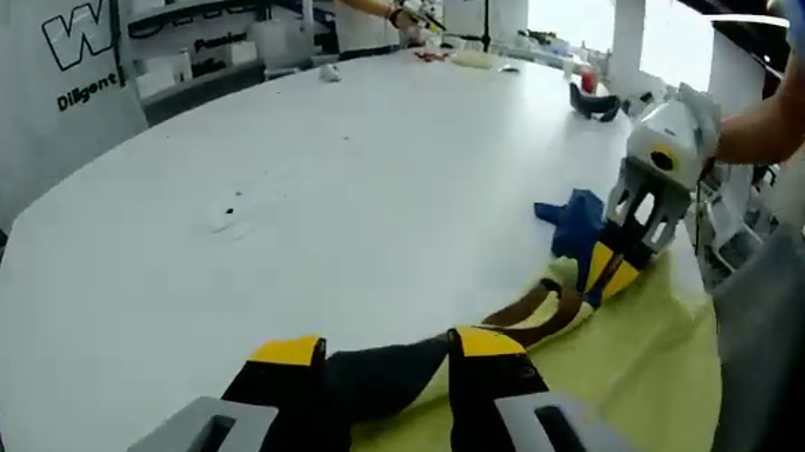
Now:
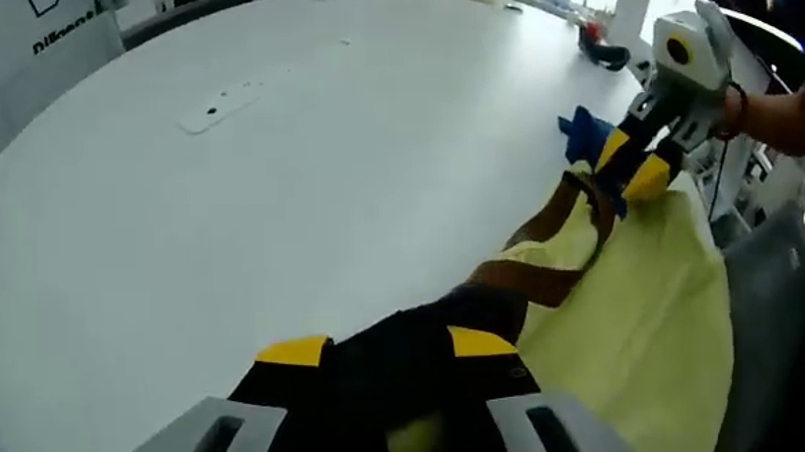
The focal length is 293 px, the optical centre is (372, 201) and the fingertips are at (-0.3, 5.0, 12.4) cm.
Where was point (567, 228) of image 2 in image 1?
[535, 315]
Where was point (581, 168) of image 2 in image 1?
[563, 265]
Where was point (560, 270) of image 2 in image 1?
[531, 328]
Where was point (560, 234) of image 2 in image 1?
[529, 319]
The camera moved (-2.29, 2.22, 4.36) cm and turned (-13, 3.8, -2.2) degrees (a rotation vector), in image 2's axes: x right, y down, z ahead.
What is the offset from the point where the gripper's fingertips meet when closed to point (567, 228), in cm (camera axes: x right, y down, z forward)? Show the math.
In image 1: (535, 315)
Lens distortion: too large to triangulate
Depth by eye ≈ 15.4 cm
Right of the camera ≈ 12.3 cm
Down from the camera ≈ 1.6 cm
Offset = (right, down, depth) − fingertips = (12.3, 1.6, 15.4) − (-0.3, 5.0, 12.4) = (12.6, -3.4, 3.0) cm
Would closing now pinch that exact spot? no
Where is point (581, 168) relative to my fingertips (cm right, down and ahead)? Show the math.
In image 1: (563, 265)
Lens distortion: too large to triangulate
Depth by eye ≈ 20.0 cm
Right of the camera ≈ 17.7 cm
Down from the camera ≈ -2.8 cm
Offset = (right, down, depth) − fingertips = (17.7, -2.8, 20.0) − (-0.3, 5.0, 12.4) = (18.0, -7.8, 7.6) cm
Would closing now pinch that exact spot? no
